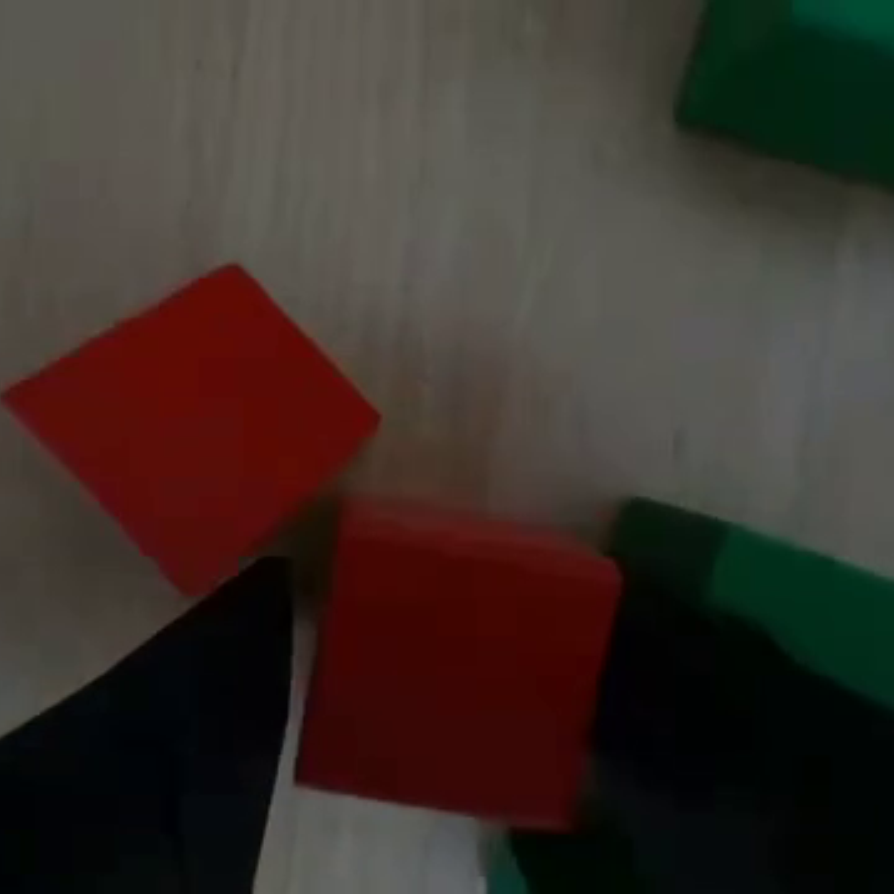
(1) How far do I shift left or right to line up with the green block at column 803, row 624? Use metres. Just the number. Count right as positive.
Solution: 0.037
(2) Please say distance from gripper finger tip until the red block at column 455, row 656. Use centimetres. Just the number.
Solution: 2.6
